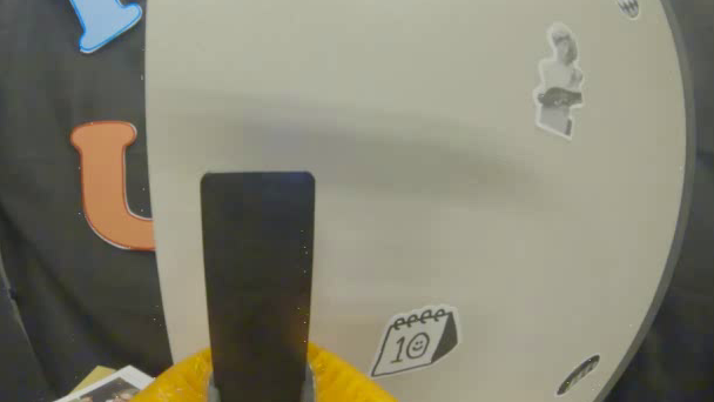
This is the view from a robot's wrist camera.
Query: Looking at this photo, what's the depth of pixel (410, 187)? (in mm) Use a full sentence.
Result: Relative to the camera, pixel (410, 187) sits at a depth of 156 mm.
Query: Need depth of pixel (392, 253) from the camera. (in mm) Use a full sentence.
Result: Looking through the camera, pixel (392, 253) is about 159 mm away.
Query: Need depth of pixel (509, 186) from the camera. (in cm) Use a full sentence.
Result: The camera sees pixel (509, 186) at a depth of 16.8 cm.
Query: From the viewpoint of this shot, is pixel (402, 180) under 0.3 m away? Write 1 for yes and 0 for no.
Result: 1
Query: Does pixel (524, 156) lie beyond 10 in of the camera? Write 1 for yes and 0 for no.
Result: 0
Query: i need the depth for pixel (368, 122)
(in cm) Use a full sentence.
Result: From the viewpoint of this photo, pixel (368, 122) is 14.6 cm away.
